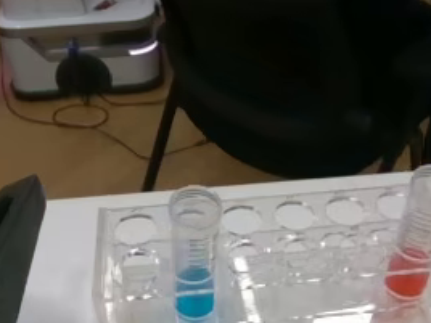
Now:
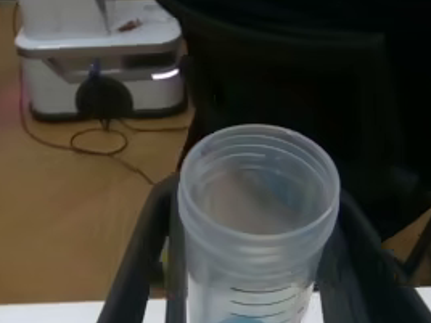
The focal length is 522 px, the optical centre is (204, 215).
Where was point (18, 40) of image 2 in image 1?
out of view
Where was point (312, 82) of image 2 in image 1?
[277, 36]
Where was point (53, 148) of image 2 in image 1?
[37, 124]
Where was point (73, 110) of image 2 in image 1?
[54, 87]
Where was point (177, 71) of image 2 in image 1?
[154, 45]
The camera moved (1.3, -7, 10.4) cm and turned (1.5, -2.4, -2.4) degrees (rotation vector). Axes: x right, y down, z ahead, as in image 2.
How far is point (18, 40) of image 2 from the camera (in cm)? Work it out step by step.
In image 1: out of view, so can't triangulate
Depth ~ 174.9 cm
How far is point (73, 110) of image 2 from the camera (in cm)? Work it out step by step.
In image 1: (54, 87)
Lens distortion: small
Corrected for the turn = (54, 87) rotated by (-1.5, 2.4, 2.4) degrees = (83, 97)
Shift in y = 97 - 110 = -13 px
Pixels from centre = 97 - 215 = -118 px
Depth = (focal length * move down - pixels from centre * move ahead) / shift = (522 * (-7) - (-118) * 10.4) / (-13) = (-3654 - (-1227.2)) / (-13) = -2426.8 / (-13) = 186.7 cm
